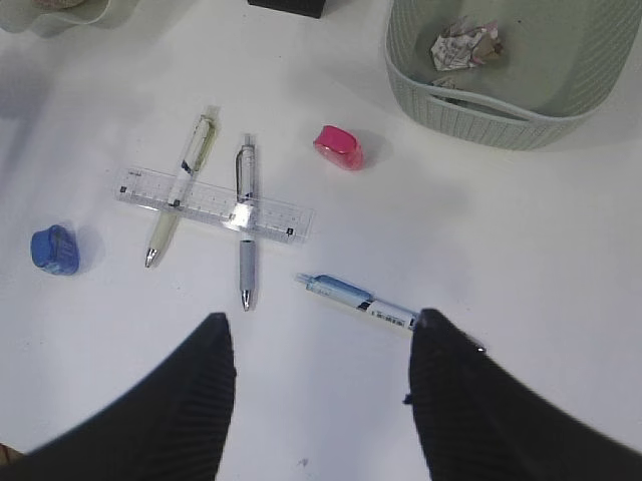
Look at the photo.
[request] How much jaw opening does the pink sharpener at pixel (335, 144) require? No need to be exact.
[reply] Close to 4 cm.
